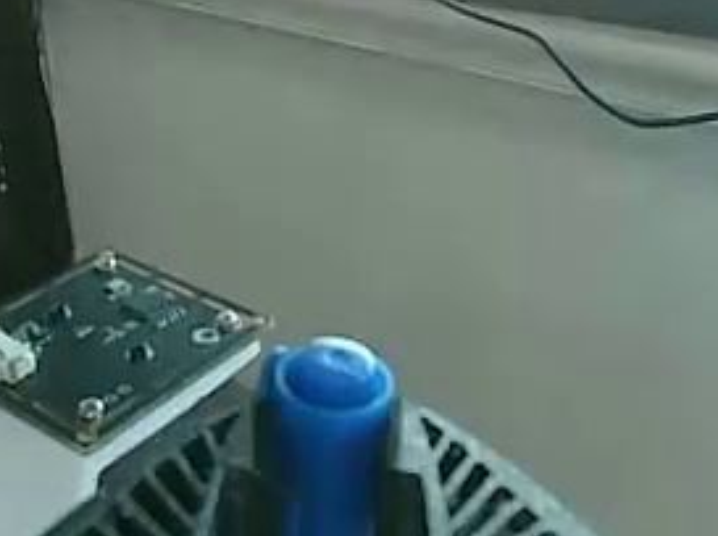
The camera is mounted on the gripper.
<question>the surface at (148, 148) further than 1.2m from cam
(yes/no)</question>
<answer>no</answer>
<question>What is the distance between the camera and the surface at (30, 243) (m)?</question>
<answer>0.815</answer>
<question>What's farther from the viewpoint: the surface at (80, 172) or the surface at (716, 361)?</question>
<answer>surface at (80, 172)</answer>
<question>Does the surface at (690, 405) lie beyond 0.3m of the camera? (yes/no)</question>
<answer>yes</answer>
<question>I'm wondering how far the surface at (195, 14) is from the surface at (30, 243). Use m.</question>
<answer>0.265</answer>
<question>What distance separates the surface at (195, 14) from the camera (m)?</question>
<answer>0.620</answer>
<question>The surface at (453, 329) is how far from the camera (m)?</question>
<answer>0.586</answer>
